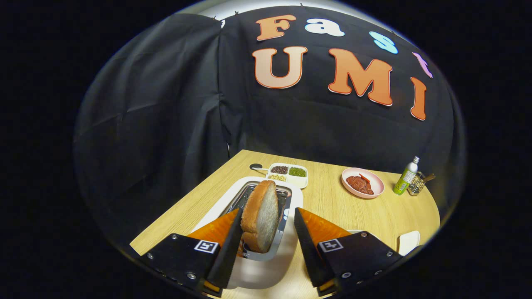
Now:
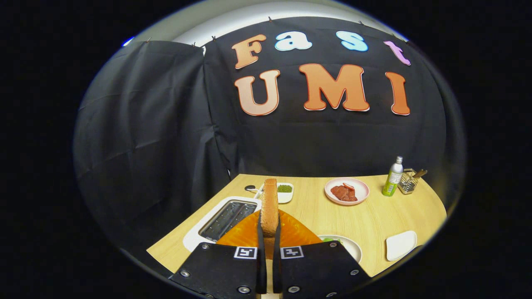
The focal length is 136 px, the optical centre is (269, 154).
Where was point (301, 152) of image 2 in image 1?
[314, 134]
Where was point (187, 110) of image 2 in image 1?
[193, 75]
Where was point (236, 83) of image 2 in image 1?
[254, 53]
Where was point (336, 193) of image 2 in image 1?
[353, 184]
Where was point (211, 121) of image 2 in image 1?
[217, 89]
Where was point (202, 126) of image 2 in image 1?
[206, 93]
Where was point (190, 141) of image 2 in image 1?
[191, 109]
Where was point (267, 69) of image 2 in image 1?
[293, 45]
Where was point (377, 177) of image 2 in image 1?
[387, 174]
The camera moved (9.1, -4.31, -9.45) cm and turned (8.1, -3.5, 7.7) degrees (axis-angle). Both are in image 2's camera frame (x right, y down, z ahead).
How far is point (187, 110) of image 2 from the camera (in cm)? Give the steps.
Match in image 1: (193, 75)
Lens distortion: too large to triangulate
Estimated depth ≈ 77.5 cm
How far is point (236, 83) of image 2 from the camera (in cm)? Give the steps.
Match in image 1: (254, 53)
Lens distortion: too large to triangulate
Estimated depth ≈ 81.3 cm
